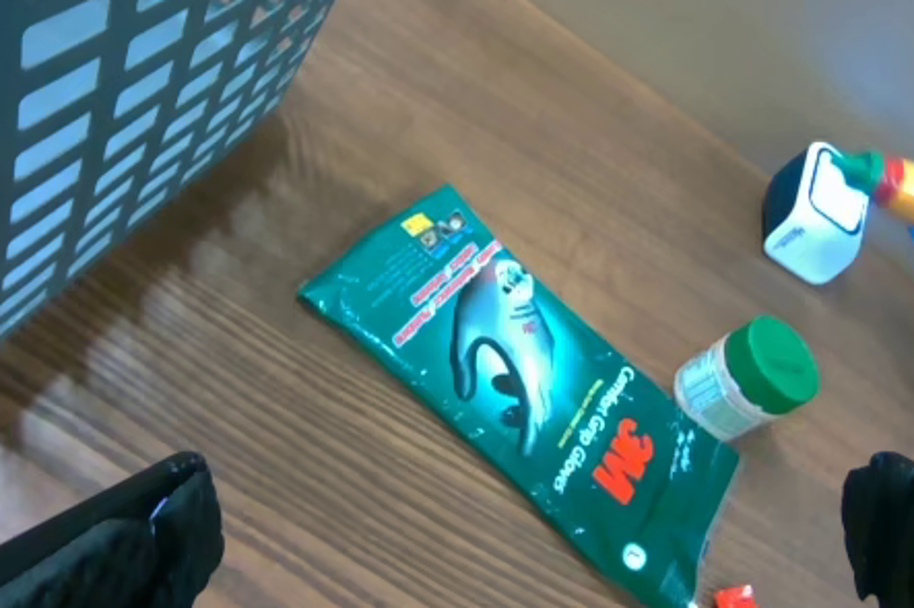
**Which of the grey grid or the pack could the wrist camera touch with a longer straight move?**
the pack

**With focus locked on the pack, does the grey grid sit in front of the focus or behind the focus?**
in front of the focus

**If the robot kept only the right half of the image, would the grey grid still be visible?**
no

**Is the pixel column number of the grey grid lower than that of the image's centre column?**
yes

